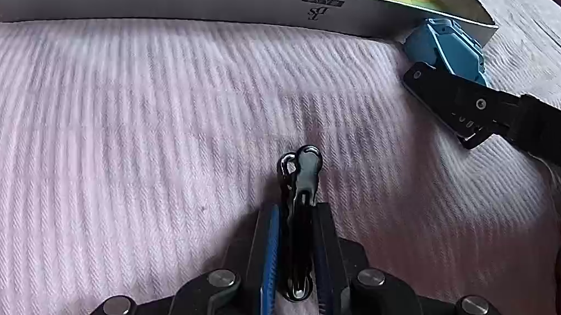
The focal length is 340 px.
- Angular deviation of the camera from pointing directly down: 38°
